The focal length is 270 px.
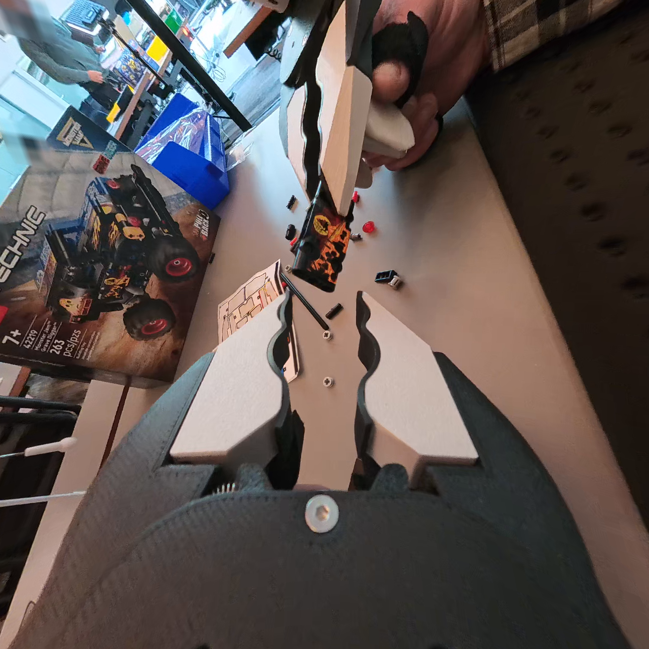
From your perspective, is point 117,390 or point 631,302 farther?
point 117,390

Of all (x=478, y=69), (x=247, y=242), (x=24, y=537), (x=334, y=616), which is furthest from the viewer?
(x=24, y=537)

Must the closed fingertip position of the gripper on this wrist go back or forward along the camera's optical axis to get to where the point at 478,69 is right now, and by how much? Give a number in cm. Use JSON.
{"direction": "forward", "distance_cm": 4.6}

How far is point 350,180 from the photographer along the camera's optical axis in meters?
0.14

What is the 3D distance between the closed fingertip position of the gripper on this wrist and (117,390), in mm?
442

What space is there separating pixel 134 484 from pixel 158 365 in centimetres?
31.5

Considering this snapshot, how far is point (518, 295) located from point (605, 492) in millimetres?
96

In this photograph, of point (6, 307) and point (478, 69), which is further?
point (6, 307)

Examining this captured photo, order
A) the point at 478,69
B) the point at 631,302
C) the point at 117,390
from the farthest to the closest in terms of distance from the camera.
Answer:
the point at 117,390 > the point at 478,69 > the point at 631,302

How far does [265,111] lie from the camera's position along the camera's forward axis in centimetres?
236.2

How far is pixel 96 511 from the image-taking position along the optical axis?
5.3 centimetres

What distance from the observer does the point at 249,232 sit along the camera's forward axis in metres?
0.36

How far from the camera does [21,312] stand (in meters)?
0.24

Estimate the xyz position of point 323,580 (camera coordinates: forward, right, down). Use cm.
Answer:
(4.2, 0.0, 3.9)

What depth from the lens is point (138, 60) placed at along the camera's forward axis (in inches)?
88.59

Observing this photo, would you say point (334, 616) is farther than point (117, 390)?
No

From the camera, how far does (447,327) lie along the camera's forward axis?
17.2cm

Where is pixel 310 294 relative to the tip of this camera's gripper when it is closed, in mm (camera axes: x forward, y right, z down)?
(103, -13, -13)

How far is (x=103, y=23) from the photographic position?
193.9 centimetres

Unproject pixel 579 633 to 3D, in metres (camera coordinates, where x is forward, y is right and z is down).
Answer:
(0.037, 0.035, 0.043)

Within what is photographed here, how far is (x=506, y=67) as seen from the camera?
190 mm

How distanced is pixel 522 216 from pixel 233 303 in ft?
0.92

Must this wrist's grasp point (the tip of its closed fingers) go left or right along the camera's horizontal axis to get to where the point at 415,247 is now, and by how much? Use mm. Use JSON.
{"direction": "right", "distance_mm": 69}

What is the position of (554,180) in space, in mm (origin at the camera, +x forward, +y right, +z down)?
(147, 124, -78)

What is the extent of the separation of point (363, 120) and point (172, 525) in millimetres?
167

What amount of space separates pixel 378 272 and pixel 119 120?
2.73 meters

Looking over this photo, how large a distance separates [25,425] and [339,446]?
137.2 cm
